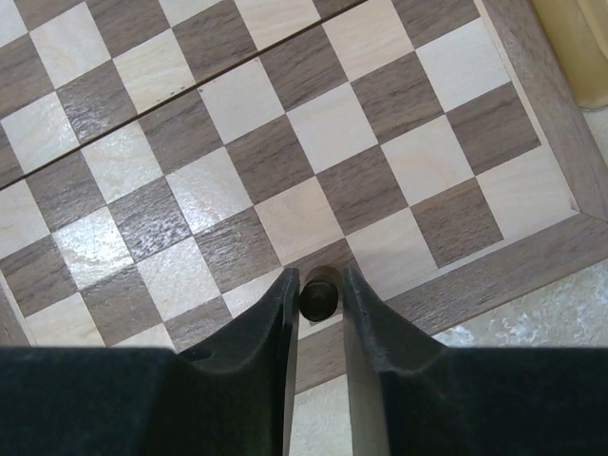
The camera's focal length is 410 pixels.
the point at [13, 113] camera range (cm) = 19.7
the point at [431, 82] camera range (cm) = 17.4
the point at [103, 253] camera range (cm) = 19.3
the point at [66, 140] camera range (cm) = 19.4
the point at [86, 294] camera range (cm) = 19.5
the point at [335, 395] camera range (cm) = 20.7
